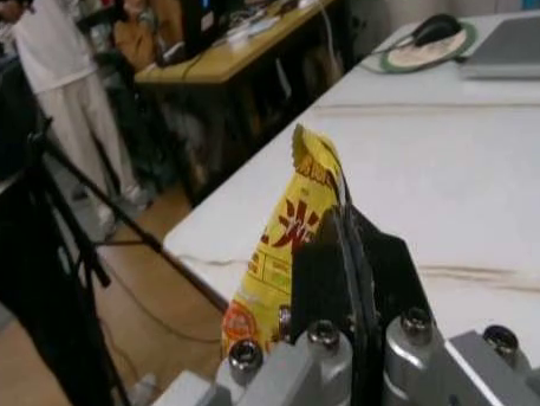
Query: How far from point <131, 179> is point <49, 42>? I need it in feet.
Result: 2.7 feet
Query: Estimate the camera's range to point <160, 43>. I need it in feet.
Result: 7.7 feet
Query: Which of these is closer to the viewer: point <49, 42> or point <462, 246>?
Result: point <462, 246>
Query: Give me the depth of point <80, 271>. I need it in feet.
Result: 4.3 feet
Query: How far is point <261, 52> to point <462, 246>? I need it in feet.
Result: 4.4 feet
